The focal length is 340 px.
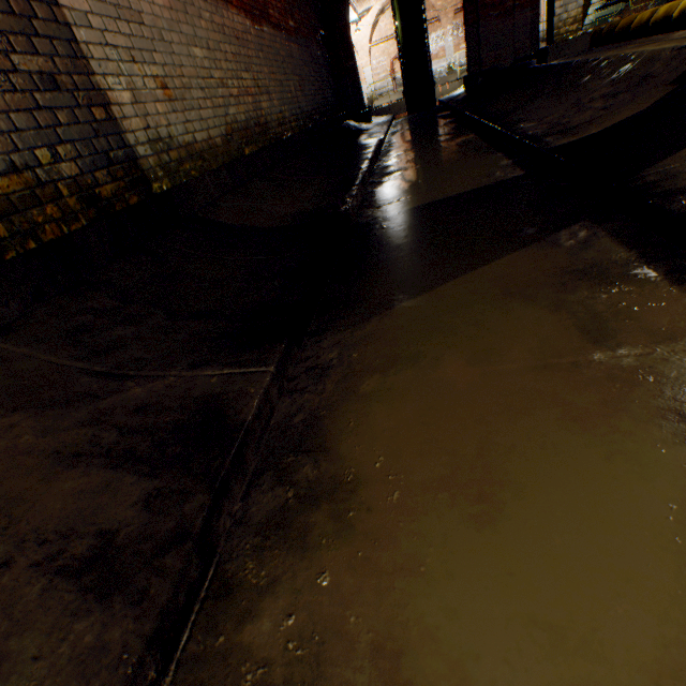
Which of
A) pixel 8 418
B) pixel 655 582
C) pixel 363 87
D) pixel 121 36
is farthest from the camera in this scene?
pixel 363 87

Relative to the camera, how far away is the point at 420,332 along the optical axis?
1479mm

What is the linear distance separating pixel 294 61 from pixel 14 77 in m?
6.55

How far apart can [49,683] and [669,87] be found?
14.8 feet

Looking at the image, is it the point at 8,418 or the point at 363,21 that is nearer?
the point at 8,418

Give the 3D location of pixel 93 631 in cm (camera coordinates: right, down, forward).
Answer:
(-53, 61, 72)

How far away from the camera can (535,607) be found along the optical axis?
66 cm

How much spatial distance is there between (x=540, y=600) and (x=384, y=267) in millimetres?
1774

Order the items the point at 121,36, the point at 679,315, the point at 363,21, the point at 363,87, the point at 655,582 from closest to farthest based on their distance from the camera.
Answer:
the point at 655,582
the point at 679,315
the point at 121,36
the point at 363,21
the point at 363,87

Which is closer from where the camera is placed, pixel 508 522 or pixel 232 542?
pixel 508 522

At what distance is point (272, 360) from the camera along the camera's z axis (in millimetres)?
1398

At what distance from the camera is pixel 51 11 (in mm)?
2219

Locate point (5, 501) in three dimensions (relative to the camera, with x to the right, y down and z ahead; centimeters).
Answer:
(-103, 48, 104)

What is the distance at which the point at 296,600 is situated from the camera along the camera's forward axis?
30.8 inches

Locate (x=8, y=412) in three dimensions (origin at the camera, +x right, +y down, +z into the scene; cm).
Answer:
(-127, 26, 130)

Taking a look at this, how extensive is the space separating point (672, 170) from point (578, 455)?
1825 millimetres

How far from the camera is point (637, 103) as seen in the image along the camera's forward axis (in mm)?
2797

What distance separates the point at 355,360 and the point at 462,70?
27035mm

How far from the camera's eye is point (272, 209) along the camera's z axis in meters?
3.47

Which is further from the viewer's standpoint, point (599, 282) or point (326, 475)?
point (599, 282)

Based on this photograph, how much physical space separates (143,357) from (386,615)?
144 centimetres

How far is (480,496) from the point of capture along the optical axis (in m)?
0.85

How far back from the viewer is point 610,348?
1.11m
